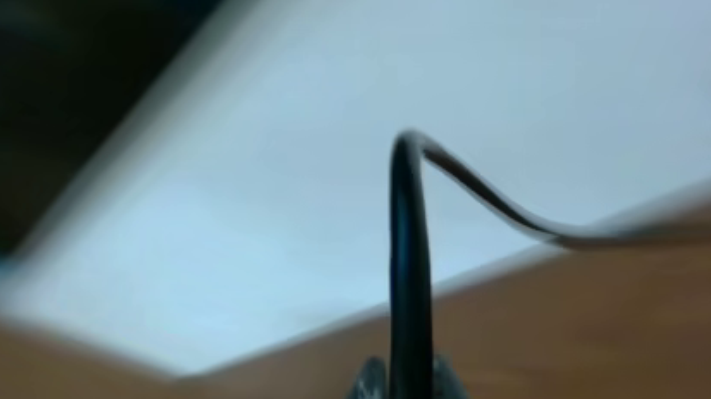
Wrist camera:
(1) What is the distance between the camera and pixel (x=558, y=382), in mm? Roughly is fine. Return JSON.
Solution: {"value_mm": 491}
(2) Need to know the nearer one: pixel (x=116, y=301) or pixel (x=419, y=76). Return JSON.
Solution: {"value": "pixel (x=419, y=76)"}
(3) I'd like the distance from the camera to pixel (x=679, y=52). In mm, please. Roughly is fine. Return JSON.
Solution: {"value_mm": 360}
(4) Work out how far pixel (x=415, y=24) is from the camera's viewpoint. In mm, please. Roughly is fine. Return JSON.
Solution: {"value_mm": 384}
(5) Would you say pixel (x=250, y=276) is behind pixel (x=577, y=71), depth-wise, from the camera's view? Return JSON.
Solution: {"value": true}
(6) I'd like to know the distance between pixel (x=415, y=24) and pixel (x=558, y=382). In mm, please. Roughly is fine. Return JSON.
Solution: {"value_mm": 337}
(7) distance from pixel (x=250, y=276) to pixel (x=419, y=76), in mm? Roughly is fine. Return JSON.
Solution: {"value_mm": 408}
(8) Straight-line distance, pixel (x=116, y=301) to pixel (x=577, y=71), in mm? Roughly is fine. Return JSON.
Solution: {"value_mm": 760}
